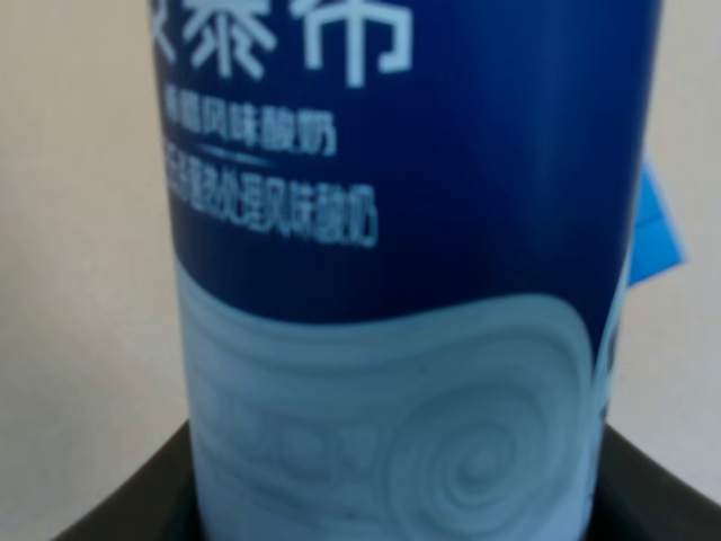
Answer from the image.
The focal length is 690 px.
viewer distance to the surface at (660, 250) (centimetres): 23.9
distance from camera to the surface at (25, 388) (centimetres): 26.5
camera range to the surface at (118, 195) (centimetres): 26.4
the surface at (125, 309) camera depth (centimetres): 26.7
